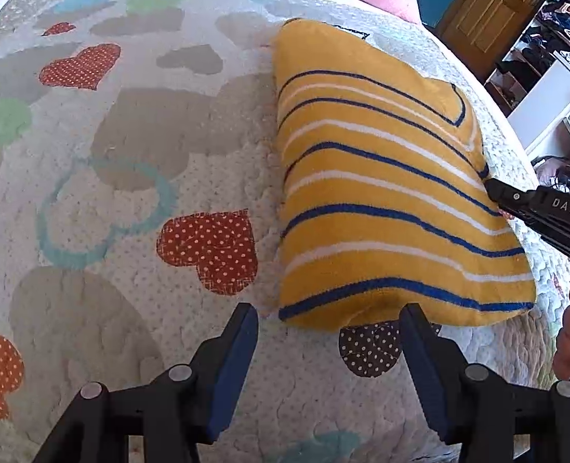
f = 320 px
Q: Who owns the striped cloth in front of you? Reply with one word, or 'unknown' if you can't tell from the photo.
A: Unknown
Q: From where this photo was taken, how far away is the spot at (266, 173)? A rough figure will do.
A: 224 mm
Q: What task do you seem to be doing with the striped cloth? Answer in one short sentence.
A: I seem to be folding it.
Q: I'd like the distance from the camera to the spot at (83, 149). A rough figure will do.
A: 197 mm
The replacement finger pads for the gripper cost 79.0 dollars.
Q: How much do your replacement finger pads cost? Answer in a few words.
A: 79.0 dollars
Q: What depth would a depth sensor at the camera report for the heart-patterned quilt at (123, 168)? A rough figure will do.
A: 197 mm
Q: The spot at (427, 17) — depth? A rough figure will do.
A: 2489 mm
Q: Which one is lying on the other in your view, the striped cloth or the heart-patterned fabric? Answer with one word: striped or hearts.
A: Striped
